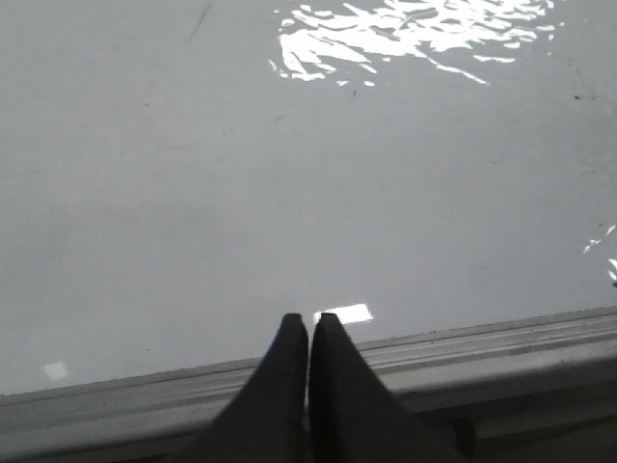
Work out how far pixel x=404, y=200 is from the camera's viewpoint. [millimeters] Roughly 171 millimeters.
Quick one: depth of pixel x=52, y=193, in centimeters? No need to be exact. 16 centimeters or so.
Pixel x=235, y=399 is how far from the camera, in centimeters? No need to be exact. Its depth is about 8 centimeters.
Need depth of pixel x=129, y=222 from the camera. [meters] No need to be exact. I'd say 0.16 meters.
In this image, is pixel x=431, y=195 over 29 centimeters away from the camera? No
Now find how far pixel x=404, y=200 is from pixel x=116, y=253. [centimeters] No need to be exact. Best guess: 10 centimeters.
